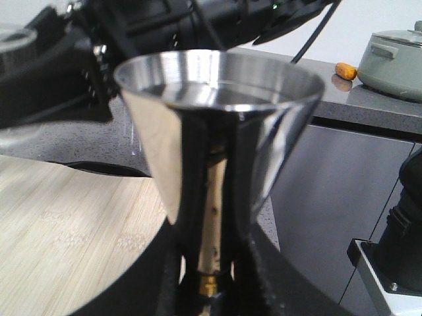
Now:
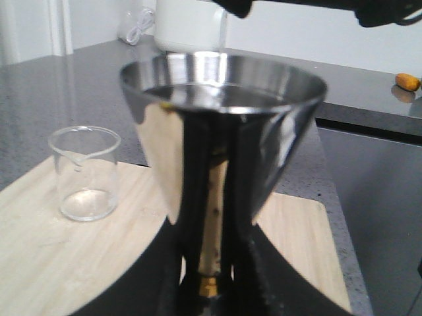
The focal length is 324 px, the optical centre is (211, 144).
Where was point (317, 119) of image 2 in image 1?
hidden
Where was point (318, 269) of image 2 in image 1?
hidden
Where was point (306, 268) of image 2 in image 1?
hidden
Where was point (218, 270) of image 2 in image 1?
moved
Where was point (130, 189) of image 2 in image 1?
[36, 190]
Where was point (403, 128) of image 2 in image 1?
[340, 116]
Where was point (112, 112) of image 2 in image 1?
hidden
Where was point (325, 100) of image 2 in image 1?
hidden
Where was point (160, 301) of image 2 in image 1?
on the gripper
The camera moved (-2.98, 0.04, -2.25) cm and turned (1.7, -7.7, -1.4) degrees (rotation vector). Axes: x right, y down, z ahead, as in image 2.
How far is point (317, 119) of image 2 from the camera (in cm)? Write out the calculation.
Match in image 1: hidden, so can't triangulate
Depth ≈ 75.3 cm
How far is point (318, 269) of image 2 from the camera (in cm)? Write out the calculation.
Match in image 1: hidden, so can't triangulate
Depth ≈ 23.6 cm
